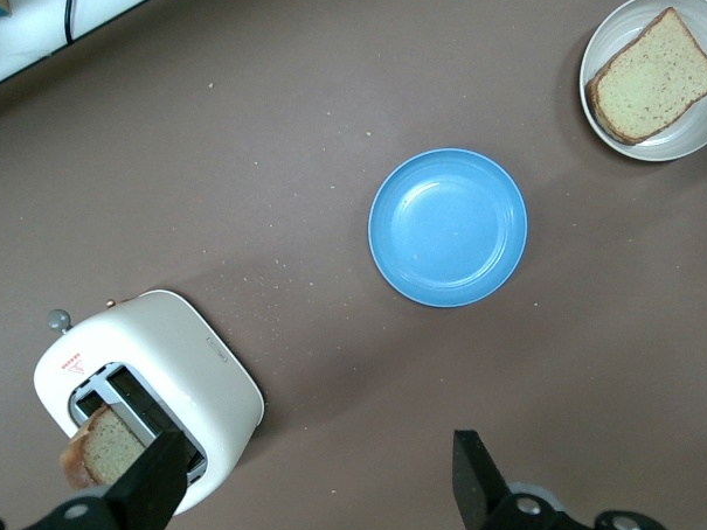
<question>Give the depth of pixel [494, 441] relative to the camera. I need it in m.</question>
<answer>0.621 meters</answer>
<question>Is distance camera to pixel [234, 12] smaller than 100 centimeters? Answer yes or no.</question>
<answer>yes</answer>
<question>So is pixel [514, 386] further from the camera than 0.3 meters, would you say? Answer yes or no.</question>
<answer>yes</answer>
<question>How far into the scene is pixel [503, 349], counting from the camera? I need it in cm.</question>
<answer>60.7 centimeters</answer>
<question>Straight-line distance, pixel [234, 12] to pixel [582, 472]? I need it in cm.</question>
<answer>76.4 centimeters</answer>
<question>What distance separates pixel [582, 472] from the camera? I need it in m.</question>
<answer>0.625 meters</answer>
